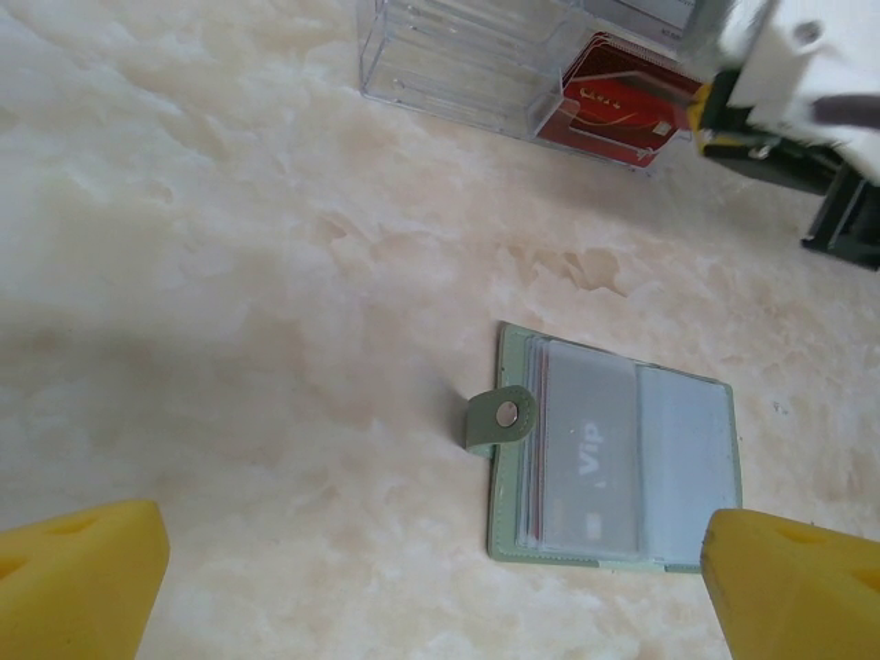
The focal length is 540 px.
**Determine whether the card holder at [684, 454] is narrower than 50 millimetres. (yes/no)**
No

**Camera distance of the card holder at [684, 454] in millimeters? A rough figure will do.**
276 millimetres

